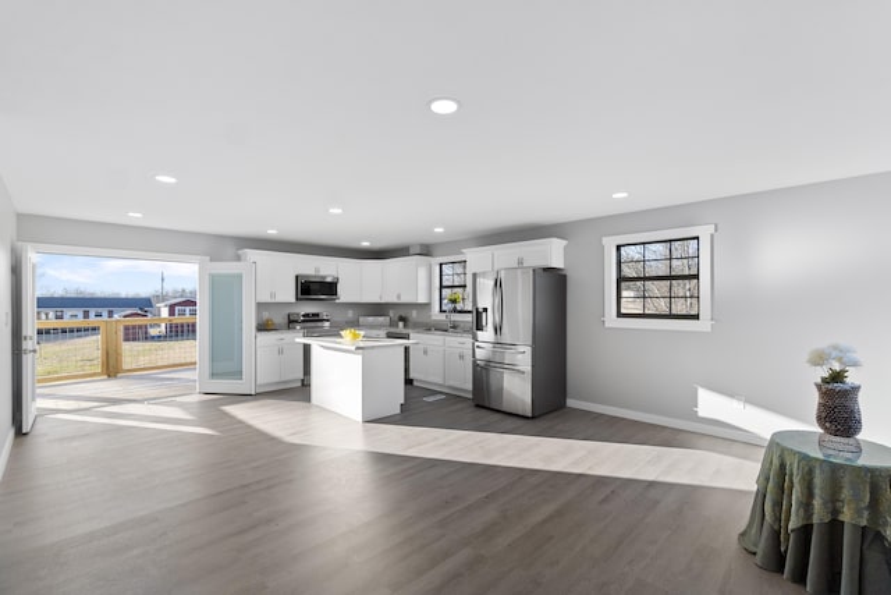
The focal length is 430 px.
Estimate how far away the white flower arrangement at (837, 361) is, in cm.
240.6
